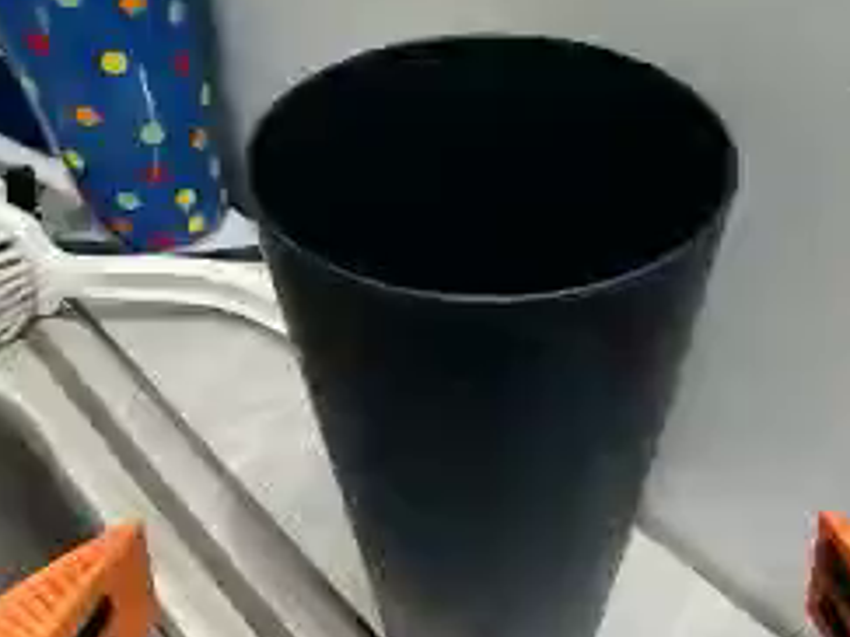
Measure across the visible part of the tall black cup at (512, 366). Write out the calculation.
Physical size ≈ 7.5 cm
Edges: (281, 295), (662, 413)
Apparent size = √((662 − 281)² + (413 − 295)²) = 399 px
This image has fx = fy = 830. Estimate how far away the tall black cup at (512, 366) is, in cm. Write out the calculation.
Distance from the camera = focal length × physical size ÷ apparent size = 830 × 7.5 ÷ 399 = 15.6 cm
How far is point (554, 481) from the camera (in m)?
0.164
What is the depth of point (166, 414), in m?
0.323
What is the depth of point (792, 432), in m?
0.220
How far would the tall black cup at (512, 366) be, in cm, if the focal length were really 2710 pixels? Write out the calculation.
Distance from the camera = focal length × physical size ÷ apparent size = 2710 × 7.5 ÷ 399 = 50.9 cm
